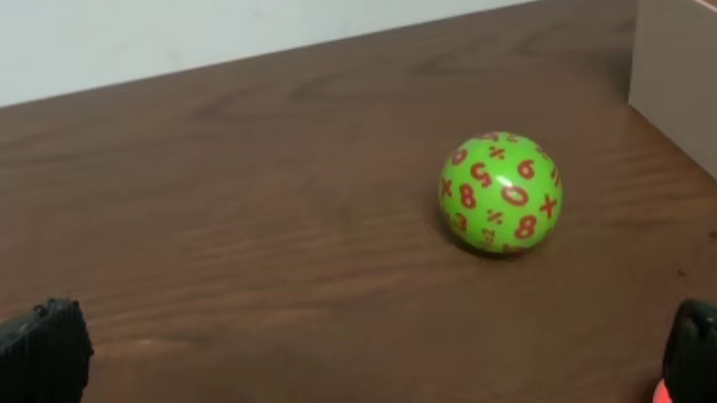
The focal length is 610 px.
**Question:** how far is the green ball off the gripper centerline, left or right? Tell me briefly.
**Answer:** Estimate: 69 mm to the right.

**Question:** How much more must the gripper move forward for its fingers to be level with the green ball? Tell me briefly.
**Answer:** Approximately 193 mm.

